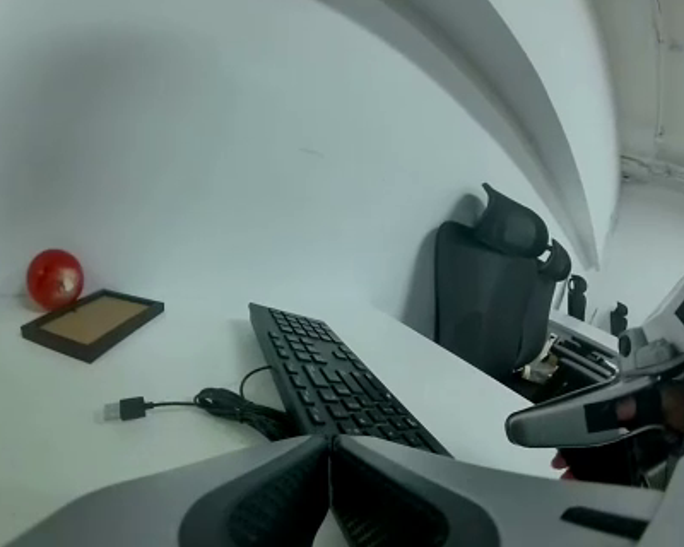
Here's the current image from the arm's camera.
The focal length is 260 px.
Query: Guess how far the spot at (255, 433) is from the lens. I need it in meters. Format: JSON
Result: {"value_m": 0.176}
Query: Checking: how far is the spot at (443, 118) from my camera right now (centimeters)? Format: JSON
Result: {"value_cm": 63.3}
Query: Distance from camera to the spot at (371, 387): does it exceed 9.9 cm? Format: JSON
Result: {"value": true}
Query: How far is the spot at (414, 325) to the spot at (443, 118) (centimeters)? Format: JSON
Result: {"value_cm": 60.3}
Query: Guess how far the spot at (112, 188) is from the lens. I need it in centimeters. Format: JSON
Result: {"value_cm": 30.1}
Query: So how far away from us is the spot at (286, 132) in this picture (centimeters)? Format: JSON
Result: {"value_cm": 43.0}
